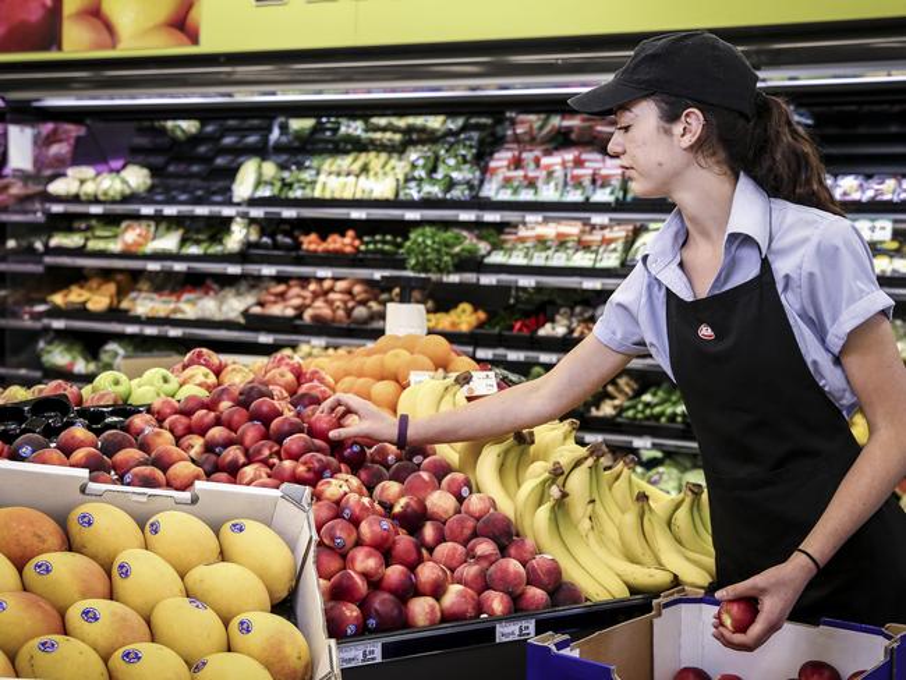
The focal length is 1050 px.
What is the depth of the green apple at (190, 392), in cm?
294.8
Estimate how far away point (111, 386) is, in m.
3.045
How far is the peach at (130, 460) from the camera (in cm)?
212.5
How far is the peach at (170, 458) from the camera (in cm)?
217.2
